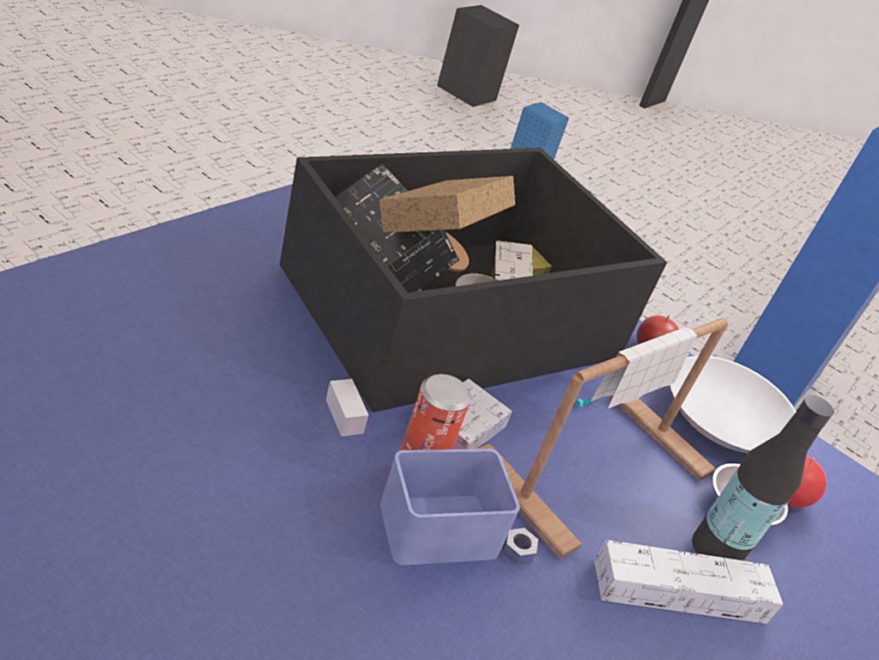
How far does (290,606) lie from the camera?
2.592 ft

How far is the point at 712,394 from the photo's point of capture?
1202 mm

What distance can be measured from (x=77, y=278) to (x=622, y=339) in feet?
2.37

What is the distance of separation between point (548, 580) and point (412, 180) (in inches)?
23.08

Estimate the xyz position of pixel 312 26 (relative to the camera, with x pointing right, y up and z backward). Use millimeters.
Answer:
(-522, 1242, -3502)

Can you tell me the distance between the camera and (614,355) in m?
1.21

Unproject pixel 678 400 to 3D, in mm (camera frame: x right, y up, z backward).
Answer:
(298, -88, -1067)

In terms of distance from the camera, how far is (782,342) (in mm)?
2200

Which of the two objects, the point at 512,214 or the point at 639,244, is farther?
the point at 512,214

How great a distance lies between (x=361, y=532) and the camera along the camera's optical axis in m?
0.88

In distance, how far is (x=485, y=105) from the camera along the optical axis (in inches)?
134.20

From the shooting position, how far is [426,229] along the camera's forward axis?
3.211ft

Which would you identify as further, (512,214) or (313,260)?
(512,214)

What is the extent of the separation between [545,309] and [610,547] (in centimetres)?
30.3

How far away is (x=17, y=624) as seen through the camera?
71.5cm

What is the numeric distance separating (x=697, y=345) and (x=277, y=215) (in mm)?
1519

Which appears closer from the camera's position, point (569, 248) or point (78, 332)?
point (78, 332)
